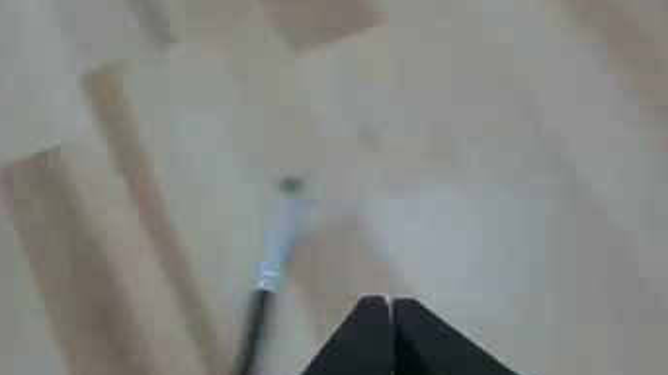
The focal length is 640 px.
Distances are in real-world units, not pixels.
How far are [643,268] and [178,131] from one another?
201 mm

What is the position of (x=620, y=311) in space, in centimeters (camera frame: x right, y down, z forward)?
(11.6, 5.1, 25.7)

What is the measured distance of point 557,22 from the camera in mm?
301

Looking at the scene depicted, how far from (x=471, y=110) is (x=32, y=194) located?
0.18 m

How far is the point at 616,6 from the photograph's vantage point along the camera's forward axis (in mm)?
308

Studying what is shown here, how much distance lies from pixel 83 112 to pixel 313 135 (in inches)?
3.72

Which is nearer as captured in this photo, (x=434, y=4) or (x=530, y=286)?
(x=530, y=286)

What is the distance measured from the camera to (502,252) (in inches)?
10.22

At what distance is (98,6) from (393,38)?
129mm

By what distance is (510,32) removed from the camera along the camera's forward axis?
0.30 metres

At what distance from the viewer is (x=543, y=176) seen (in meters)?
0.27

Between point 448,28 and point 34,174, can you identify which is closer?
point 34,174

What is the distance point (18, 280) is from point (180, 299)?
6.0cm

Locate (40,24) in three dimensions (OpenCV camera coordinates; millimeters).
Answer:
(-125, -69, 270)

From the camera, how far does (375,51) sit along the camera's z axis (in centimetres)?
28.5

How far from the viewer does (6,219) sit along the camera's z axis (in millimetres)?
241

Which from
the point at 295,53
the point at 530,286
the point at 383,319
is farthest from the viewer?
the point at 295,53

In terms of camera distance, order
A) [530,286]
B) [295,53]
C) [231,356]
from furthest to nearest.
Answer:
[295,53], [530,286], [231,356]

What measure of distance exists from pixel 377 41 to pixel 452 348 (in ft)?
0.72

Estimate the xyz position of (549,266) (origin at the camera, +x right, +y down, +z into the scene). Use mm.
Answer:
(88, 33, 260)

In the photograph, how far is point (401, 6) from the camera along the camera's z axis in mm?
294

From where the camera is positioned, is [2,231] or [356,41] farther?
[356,41]

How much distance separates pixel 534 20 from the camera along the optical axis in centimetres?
30.0
